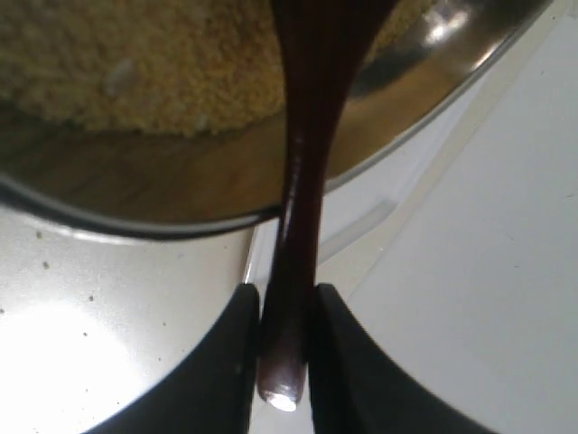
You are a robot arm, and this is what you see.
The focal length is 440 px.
How far apart are the point at 138,418 and the point at 386,141 in real space, point to point? Roughly is fine. Write numbers in words.
=> eight centimetres
In this photo, does the point at 272,318 lie less than 4 centimetres from the point the shot was taken from? Return a boolean.
=> false
Which one is closer up, the point at 138,418 or the point at 169,314?
=> the point at 138,418
What distance separates the point at 169,314 from the point at 272,318? Roughly is fine. Write numbers in words.
=> nineteen centimetres
distance camera the point at 386,141
Roughly is fine. Write numbers in words.
=> eleven centimetres
